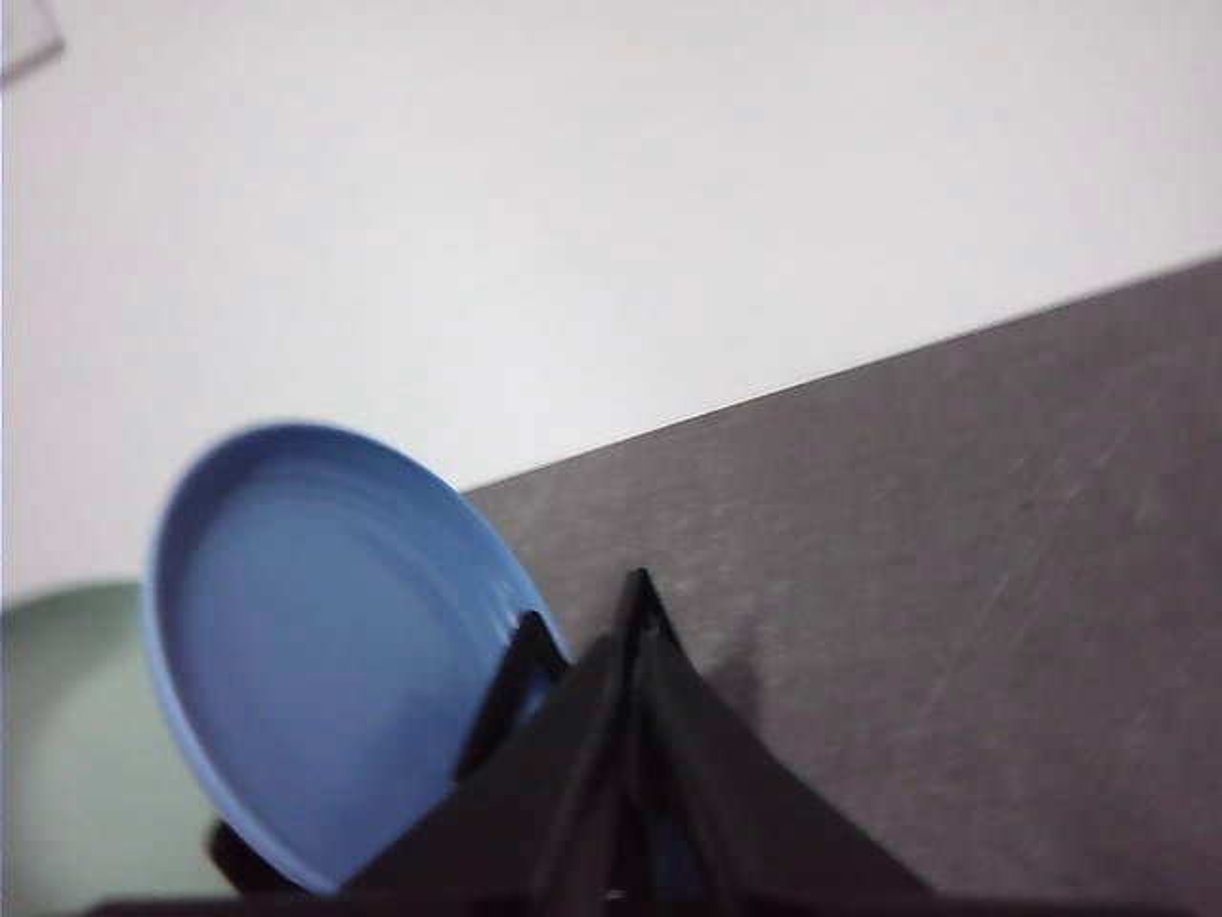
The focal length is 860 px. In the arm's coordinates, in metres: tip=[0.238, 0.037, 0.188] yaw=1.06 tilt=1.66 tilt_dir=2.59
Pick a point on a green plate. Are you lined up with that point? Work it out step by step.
Green plate: pixel (67, 746)
Going straight down, the gripper lands: below the image
Gap right in the image ≈ -0.284 m
Gap up in the image ≈ 0.214 m
Image right, in the arm's axes = (cos(yaw), sin(yaw)) = (cos(1.06), sin(1.06)) = (0.489, 0.872)
Image up, in the arm's axes = (-sin(yaw), cos(yaw)) = (-0.872, 0.489)
Move = gap right × image right + gap up × image up = -0.284 × (0.489, 0.872) + 0.214 × (-0.872, 0.489) = (-0.325, -0.143) m
Goal = tip + move = (0.238, 0.037) + (-0.325, -0.143) = (-0.087, -0.106) m
Distance to move = √((-0.325)² + (-0.143)²) = 0.355 m
Lined up (within 0.02 m)? 0.355 ≥ 0.02, so no
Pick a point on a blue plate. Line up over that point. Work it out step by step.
Blue plate: pixel (325, 640)
Going straight down, the gripper lands: below the image
Gap right in the image ≈ -0.144 m
Gap up in the image ≈ 0.190 m
Image right, in the arm's axes = (cos(yaw), sin(yaw)) = (cos(1.06), sin(1.06)) = (0.489, 0.872)
Image up, in the arm's axes = (-sin(yaw), cos(yaw)) = (-0.872, 0.489)
Move = gap right × image right + gap up × image up = -0.144 × (0.489, 0.872) + 0.190 × (-0.872, 0.489) = (-0.236, -0.033) m
Goal = tip + move = (0.238, 0.037) + (-0.236, -0.033) = (0.002, 0.004) m
Distance to move = √((-0.236)² + (-0.033)²) = 0.238 m
Lined up to begin with (within 0.02 m)? 0.238 ≥ 0.02, so no
